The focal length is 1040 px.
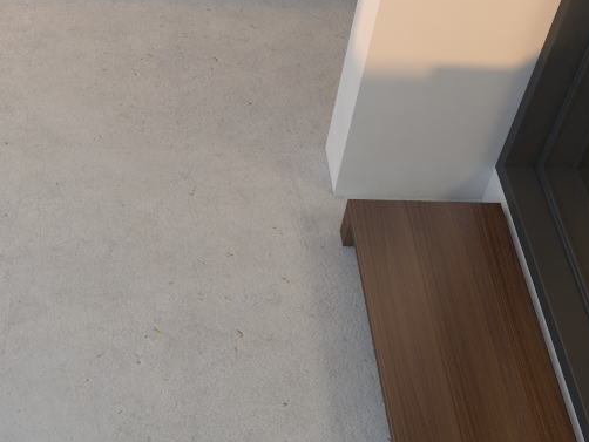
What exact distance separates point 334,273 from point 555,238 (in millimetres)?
474

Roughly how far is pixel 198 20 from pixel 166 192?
26.8 inches

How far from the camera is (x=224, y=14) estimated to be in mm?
2904

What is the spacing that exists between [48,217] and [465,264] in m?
0.91

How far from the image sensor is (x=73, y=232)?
7.41 ft

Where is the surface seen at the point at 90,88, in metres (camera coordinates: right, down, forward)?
(-0.51, -0.33, 2.61)

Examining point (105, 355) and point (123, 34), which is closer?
point (105, 355)

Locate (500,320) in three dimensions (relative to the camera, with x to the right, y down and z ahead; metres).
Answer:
(0.42, 0.20, 2.12)

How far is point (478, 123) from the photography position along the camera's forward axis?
2.35m

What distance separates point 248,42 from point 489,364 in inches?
47.5

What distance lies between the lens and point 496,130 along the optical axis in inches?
93.3

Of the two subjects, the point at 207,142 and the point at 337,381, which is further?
the point at 207,142

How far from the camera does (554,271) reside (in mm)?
2187

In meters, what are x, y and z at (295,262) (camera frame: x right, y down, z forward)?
(0.00, 0.09, 2.29)

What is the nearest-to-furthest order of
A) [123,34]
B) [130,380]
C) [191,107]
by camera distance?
1. [130,380]
2. [191,107]
3. [123,34]

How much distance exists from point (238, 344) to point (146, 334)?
7.5 inches

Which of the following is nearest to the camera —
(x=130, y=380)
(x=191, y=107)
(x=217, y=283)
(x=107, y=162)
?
(x=130, y=380)

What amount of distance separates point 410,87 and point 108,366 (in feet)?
2.84

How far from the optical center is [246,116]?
8.58ft

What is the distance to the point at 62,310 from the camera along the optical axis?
82.9 inches

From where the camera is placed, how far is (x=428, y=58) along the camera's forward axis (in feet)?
7.22

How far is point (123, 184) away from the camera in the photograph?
7.83 feet

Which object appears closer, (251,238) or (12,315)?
(12,315)
